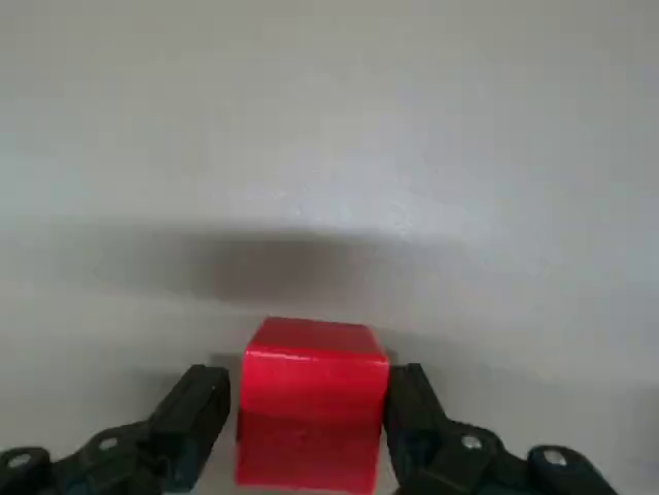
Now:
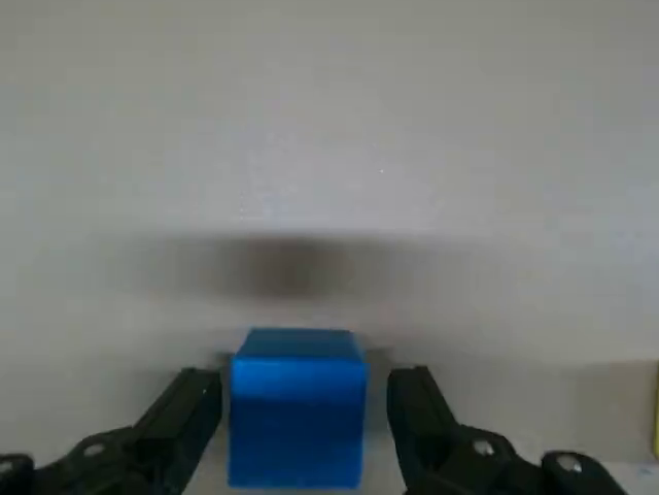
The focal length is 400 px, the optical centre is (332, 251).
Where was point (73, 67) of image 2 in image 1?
[619, 125]
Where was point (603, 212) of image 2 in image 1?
out of view
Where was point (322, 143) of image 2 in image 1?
out of view
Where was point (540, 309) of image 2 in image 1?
out of view
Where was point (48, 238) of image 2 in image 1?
[578, 291]
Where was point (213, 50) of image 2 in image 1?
out of view
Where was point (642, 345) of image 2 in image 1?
out of view
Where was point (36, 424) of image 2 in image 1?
hidden
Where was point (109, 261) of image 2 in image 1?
[632, 316]
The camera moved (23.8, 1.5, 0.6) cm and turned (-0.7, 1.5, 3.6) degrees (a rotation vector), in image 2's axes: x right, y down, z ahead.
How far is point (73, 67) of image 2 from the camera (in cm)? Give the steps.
Match in image 1: (619, 125)
Lens distortion: small
Without the rotation = (619, 125) rotated by (0.7, -1.5, -3.6) degrees = (596, 105)
Shift in x = 596 - 73 = 523 px
Pixels from centre = 596 - 332 = 264 px
Depth = (focal length * move right - pixels from centre * move ahead) / shift = (400 * 23.8 - 264 * 0.6) / 523 = (9520 - 158.4) / 523 = 9361.6 / 523 = 17.9 cm
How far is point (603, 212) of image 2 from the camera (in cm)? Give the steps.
Match in image 1: out of view, so can't triangulate
Estimated depth: about 19.7 cm
